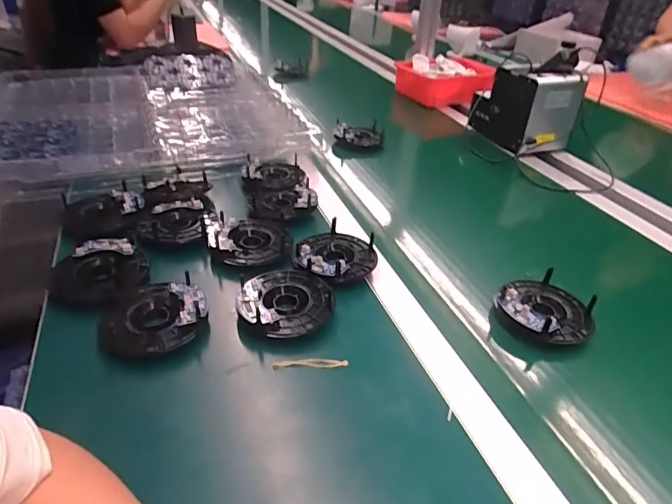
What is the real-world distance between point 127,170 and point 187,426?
0.45 metres

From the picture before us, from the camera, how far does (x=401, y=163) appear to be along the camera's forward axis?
142.5 cm

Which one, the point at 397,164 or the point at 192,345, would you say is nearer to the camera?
the point at 192,345

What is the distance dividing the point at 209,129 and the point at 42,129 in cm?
28.2

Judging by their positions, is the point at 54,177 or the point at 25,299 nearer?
the point at 54,177

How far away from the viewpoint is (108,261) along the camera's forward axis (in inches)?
20.96

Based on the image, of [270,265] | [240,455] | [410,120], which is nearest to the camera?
[240,455]

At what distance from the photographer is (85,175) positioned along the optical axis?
0.68 m

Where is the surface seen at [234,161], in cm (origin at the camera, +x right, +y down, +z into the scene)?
(-16.7, -15.0, 75.8)

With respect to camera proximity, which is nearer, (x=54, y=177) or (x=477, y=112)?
(x=54, y=177)

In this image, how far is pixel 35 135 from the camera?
2.562 feet

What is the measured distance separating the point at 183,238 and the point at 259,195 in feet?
0.46

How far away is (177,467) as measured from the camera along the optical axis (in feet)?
1.10

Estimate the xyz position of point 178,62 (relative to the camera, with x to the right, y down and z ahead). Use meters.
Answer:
(-0.377, -0.455, 1.103)

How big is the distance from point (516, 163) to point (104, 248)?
0.77 meters

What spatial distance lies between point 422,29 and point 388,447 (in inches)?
49.08

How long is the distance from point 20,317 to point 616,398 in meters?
1.27

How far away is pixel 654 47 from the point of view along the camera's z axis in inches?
47.81

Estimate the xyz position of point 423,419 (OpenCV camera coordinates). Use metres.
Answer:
(0.075, 0.144, 0.394)

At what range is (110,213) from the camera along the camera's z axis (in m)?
0.61

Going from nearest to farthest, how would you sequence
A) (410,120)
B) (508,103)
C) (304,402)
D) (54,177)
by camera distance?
(304,402) < (54,177) < (508,103) < (410,120)

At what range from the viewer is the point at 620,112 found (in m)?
1.29

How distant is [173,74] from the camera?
3.573 ft
